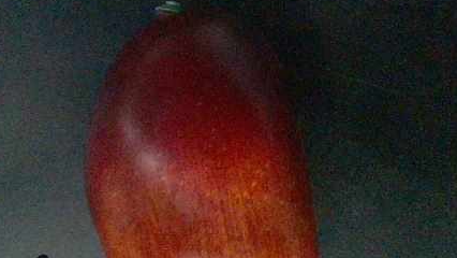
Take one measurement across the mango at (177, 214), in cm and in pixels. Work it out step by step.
Real size ≈ 5.7 cm
Opposite edges: (97, 230), (309, 189)
Size in the image = sqrt((309 - 97)^2 + (230 - 189)^2) = 216 px
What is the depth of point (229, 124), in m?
0.098
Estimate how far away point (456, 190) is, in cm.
14.9
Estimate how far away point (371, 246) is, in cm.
15.2
